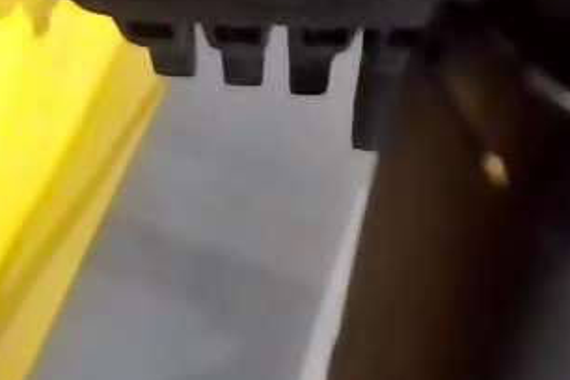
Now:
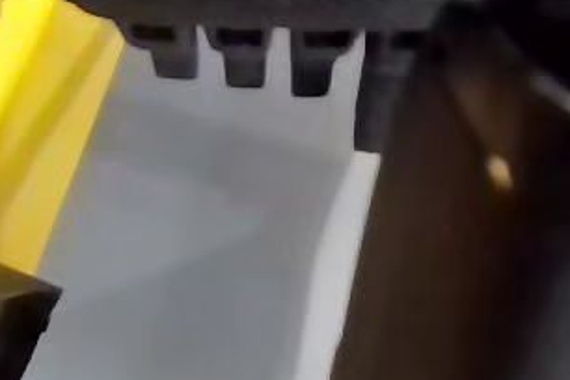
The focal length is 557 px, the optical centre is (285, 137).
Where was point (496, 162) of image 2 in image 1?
on the gripper
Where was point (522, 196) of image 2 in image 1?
on the gripper
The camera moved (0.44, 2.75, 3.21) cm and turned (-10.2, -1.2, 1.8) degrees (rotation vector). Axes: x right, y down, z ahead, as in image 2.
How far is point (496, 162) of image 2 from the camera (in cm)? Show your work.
Same point in image 1: it moves with the camera, so can't triangulate
Depth by eye ≈ 4.4 cm
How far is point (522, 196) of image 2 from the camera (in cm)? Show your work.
Same point in image 1: it moves with the camera, so can't triangulate
Depth by eye ≈ 4.2 cm
